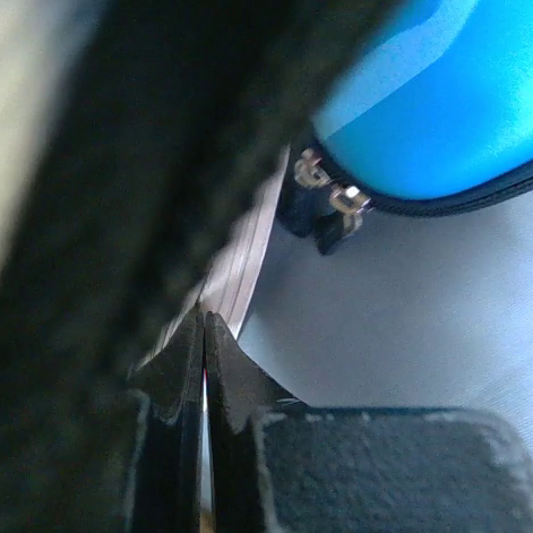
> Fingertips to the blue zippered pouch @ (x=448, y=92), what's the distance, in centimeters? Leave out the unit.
9.4
